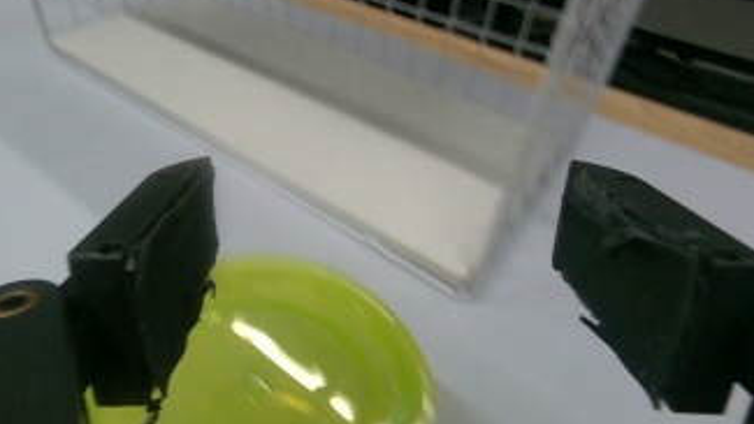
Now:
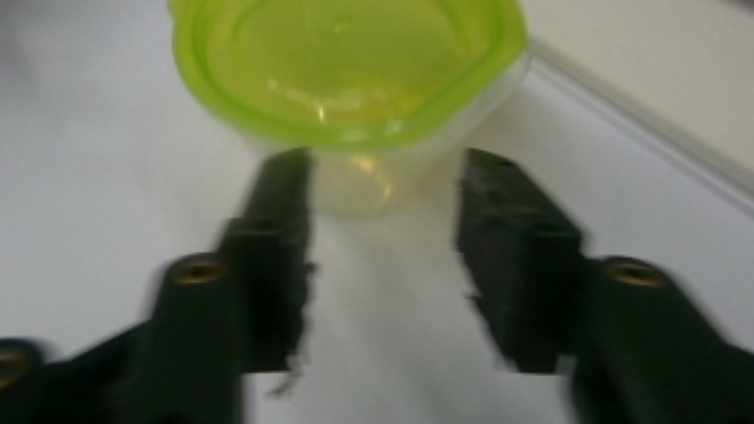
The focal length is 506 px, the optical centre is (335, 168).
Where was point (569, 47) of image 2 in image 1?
[223, 131]
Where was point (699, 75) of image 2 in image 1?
[294, 141]
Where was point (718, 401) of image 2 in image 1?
on the gripper
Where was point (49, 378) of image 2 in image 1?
on the gripper
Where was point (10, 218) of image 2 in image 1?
out of view
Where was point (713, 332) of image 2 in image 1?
on the gripper
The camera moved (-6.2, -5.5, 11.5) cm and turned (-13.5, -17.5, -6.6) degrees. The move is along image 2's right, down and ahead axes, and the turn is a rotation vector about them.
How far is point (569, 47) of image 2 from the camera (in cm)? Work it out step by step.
In image 1: (223, 131)
Lens distortion: small
Corrected for the turn = (223, 131) rotated by (13.5, 17.5, 6.6) degrees = (390, 4)
Disparity in x = 390 - 569 = -179 px
Pixels from centre = 390 - 335 = 55 px
Depth = (focal length * move right - pixels from centre * move ahead) / disparity = (506 * (-6.2) - 55 * 11.5) / (-179) = (-3137.2 - 632.5) / (-179) = -3769.7 / (-179) = 21.1 cm
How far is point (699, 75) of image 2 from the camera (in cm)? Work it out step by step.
In image 1: (294, 141)
Lens distortion: small
Corrected for the turn = (294, 141) rotated by (13.5, 17.5, 6.6) degrees = (464, 19)
Disparity in x = 464 - 699 = -235 px
Pixels from centre = 464 - 335 = 129 px
Depth = (focal length * move right - pixels from centre * move ahead) / disparity = (506 * (-6.2) - 129 * 11.5) / (-235) = (-3137.2 - 1483.5) / (-235) = -4620.7 / (-235) = 19.7 cm
